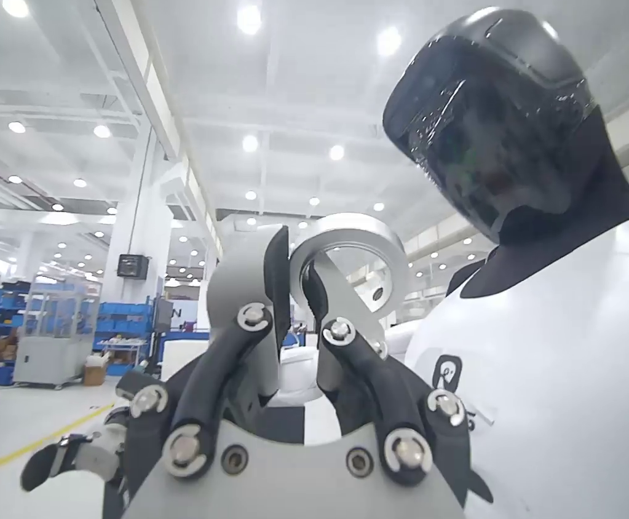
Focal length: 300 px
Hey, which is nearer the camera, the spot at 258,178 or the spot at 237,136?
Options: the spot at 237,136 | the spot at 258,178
the spot at 237,136
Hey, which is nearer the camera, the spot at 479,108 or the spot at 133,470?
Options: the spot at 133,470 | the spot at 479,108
the spot at 133,470
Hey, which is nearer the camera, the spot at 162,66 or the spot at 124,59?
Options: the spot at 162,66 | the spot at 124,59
the spot at 124,59
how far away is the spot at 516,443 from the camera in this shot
0.2 meters
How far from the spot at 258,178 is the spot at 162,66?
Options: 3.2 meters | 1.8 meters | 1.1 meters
3.2 meters
